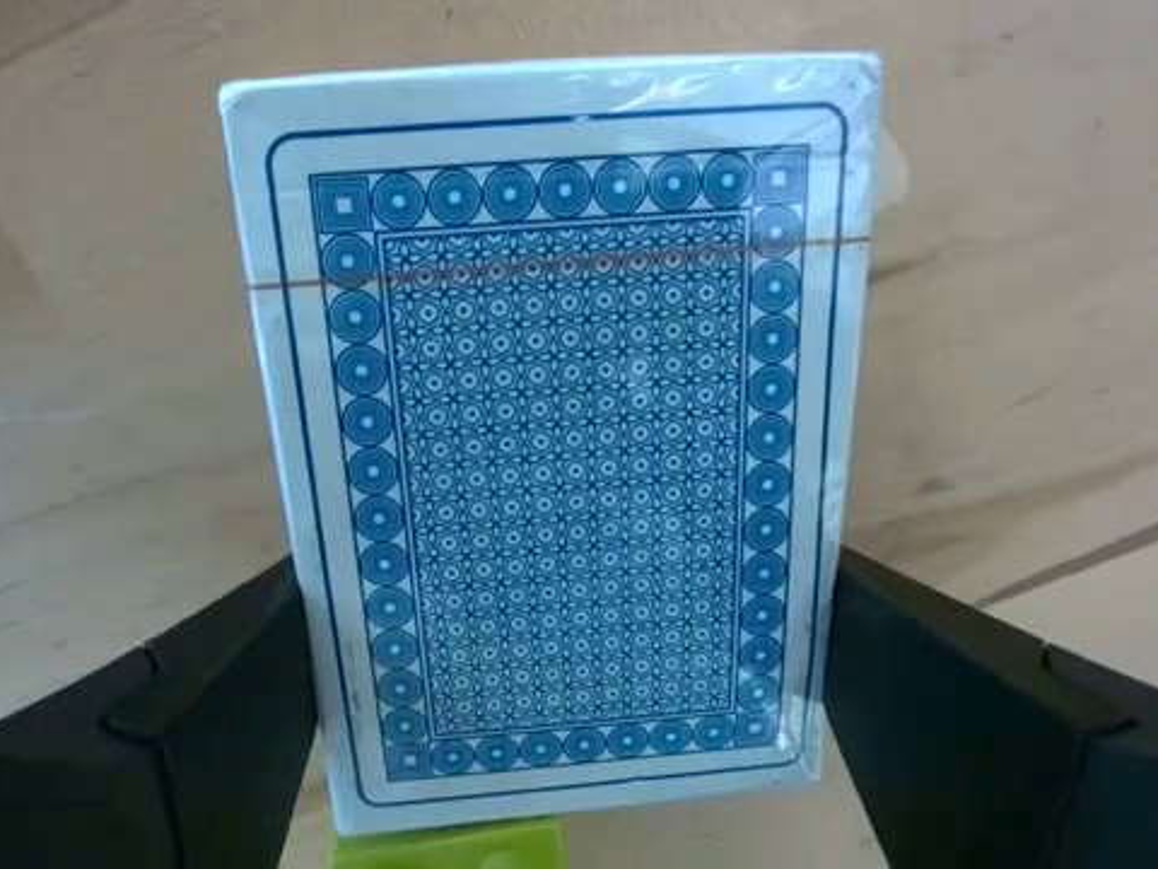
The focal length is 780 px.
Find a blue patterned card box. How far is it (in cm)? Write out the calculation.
Location: (558, 302)
Edges: (281, 458), (847, 421)
Size in the image = sqrt((847 - 281)**2 + (458 - 421)**2) = 567 px
Physical size ~ 5.9 cm
Depth = focal length * physical size / size in the image = 780 * 5.9 / 567 = 8.1 cm
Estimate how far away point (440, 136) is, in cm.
7.1
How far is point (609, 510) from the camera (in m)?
0.083
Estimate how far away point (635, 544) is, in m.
0.085
